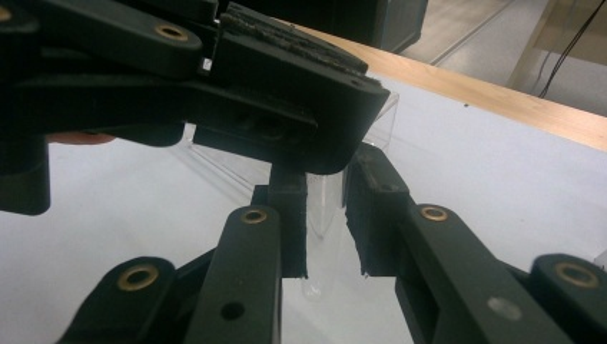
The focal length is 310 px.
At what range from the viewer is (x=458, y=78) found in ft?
1.300

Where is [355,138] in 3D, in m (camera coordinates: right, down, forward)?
(0.013, -0.008, 0.077)

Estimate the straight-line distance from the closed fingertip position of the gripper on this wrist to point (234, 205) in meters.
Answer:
0.135

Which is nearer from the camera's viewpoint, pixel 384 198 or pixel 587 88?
pixel 384 198

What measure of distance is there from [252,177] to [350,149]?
0.585 feet

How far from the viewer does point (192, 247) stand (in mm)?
207

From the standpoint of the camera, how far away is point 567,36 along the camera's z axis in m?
1.092

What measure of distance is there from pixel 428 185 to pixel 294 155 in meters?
0.198

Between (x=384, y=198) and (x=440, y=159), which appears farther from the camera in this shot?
(x=440, y=159)

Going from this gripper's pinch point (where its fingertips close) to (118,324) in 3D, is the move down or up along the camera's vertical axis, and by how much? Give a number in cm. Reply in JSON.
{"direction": "down", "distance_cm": 1.6}

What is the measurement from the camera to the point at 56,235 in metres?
0.214

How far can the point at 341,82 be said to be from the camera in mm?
67

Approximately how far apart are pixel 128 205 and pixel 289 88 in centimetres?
21.6

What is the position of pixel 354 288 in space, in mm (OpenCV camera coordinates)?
(31, 70, 186)

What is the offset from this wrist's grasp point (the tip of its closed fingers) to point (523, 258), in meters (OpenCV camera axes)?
(0.132, 0.049, 0.085)

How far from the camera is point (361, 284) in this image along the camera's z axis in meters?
0.188

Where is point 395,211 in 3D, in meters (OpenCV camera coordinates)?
(0.022, 0.010, 0.076)

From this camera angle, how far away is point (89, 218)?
0.224 m

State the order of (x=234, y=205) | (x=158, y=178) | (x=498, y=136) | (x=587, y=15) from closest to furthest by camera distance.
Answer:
(x=234, y=205) < (x=158, y=178) < (x=498, y=136) < (x=587, y=15)

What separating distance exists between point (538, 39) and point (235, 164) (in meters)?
1.412

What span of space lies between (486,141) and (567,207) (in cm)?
8.0

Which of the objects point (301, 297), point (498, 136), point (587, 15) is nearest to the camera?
point (301, 297)

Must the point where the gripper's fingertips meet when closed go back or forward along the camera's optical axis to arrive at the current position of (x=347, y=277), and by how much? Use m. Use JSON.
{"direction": "forward", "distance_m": 0.079}

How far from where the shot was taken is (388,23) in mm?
1485

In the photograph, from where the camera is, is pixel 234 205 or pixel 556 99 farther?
pixel 556 99

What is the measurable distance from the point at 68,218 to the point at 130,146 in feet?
0.266

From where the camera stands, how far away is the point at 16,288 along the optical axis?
188mm
